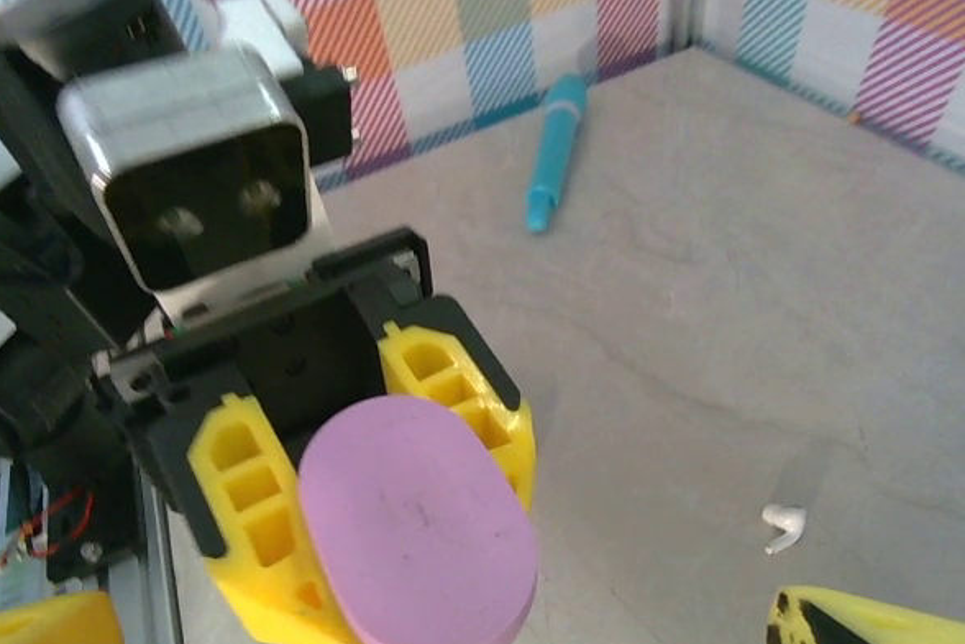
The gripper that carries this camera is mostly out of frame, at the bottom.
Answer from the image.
From the fingertips, the nearer of the case and the white stemmed earbud is the case.
